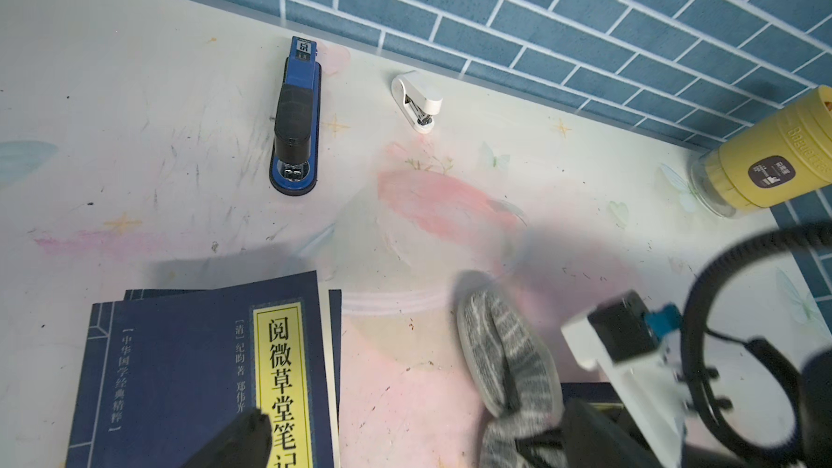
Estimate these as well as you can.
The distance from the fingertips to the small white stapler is 303 mm.
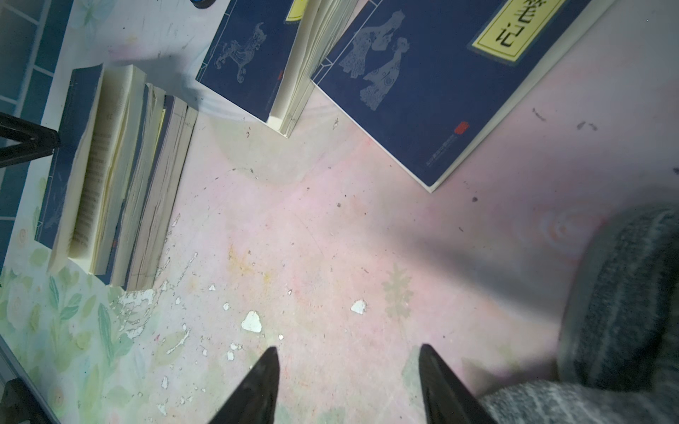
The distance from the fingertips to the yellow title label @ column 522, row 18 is 194 mm.
